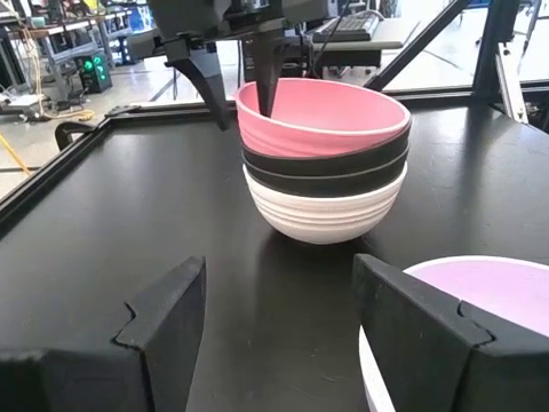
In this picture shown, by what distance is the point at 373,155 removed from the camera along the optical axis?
28.7 centimetres

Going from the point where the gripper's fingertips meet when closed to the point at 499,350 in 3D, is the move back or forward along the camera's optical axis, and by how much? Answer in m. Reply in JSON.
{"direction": "back", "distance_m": 0.052}

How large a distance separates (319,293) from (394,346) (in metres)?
0.236

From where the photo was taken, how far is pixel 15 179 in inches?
98.33

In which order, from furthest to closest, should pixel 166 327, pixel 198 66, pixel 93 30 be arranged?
pixel 93 30 → pixel 198 66 → pixel 166 327

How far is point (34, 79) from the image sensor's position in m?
3.679

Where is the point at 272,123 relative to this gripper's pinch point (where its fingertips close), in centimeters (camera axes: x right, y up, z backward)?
(-0.4, 8.4, -17.5)

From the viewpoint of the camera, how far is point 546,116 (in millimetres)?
733

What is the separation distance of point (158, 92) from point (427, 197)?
411.9 centimetres

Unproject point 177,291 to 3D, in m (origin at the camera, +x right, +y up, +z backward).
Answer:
(-0.021, -0.018, -0.079)

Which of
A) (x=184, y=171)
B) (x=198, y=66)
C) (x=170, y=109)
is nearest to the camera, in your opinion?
(x=198, y=66)

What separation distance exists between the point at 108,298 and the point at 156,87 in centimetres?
435.7

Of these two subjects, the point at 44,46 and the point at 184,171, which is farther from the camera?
the point at 44,46

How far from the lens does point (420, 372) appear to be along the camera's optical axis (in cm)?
7.5

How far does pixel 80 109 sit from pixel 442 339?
4381 millimetres

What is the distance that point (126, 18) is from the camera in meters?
5.080

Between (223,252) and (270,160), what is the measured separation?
116 mm

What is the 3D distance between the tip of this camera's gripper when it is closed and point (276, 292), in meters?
0.218

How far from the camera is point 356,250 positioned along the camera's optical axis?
0.365m

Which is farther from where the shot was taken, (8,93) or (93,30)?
(93,30)

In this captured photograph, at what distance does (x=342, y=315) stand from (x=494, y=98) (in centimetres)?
59.8

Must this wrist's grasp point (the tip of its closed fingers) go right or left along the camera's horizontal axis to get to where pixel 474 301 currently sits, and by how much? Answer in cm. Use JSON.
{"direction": "right", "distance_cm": 13.0}

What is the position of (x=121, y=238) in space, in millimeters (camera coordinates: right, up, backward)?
(-171, -36, -401)

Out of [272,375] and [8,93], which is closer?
[272,375]

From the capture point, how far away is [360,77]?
1.061 m

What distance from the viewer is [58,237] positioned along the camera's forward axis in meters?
0.407

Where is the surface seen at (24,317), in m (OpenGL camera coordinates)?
(-0.220, -0.098, -0.307)
